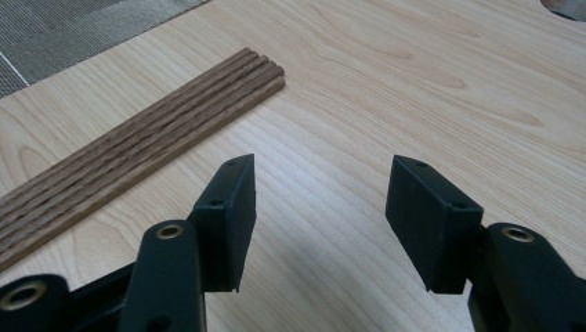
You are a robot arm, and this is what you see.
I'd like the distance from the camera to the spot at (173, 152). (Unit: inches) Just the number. 6.3
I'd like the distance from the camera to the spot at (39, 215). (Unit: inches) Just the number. 5.5
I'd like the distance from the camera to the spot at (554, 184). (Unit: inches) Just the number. 6.3
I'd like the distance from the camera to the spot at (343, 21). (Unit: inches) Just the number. 9.5
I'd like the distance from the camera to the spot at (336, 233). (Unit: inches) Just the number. 5.6
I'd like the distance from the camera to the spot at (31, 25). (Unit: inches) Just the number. 8.9
